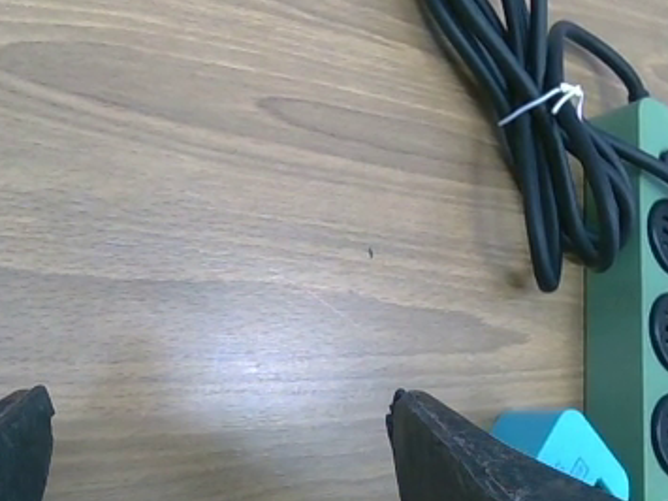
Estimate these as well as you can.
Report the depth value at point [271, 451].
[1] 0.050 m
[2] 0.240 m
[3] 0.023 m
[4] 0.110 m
[2] 0.240 m
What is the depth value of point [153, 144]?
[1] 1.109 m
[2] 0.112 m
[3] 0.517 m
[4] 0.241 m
[4] 0.241 m
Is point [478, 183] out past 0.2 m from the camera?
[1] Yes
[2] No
[1] Yes
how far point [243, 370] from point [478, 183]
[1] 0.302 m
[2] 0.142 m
[2] 0.142 m
